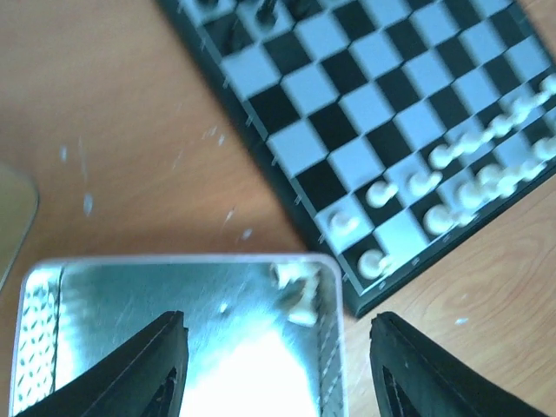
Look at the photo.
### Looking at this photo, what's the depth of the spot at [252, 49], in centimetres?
24.4 centimetres

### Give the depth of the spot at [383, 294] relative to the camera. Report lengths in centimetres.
24.0 centimetres

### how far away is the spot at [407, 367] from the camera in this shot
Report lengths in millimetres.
71 millimetres

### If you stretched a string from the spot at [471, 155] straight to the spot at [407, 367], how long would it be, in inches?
9.7 inches

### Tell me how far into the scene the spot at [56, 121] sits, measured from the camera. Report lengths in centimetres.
23.0 centimetres

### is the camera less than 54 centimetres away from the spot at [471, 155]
yes

